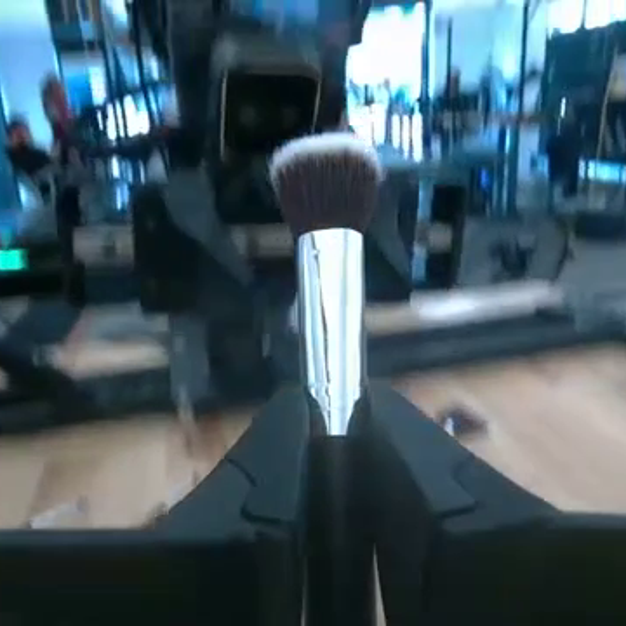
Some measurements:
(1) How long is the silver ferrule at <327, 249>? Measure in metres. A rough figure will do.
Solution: 0.04 m.
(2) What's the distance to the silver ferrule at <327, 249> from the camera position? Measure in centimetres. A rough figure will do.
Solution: 11 cm.
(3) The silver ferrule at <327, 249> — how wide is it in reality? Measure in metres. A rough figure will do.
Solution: 0.01 m.
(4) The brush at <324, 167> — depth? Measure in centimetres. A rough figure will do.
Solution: 11 cm.
